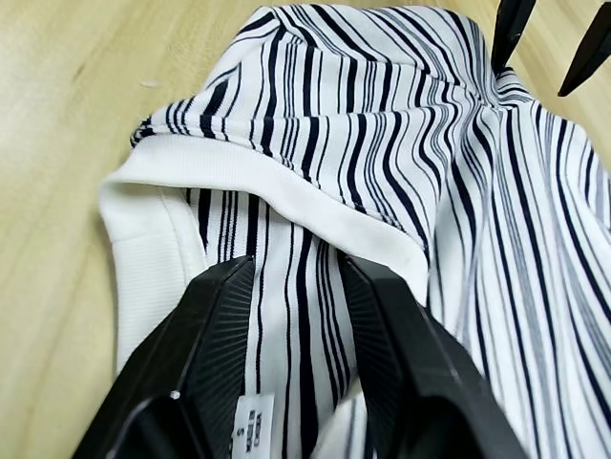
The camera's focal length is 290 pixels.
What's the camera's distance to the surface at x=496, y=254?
about 13.8 centimetres

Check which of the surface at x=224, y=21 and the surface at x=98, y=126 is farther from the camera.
the surface at x=224, y=21

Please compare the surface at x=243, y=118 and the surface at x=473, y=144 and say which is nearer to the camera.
the surface at x=243, y=118

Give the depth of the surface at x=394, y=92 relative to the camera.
about 15.6 centimetres

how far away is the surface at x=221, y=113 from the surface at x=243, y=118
about 0.9 centimetres

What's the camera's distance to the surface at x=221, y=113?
about 12.0 centimetres

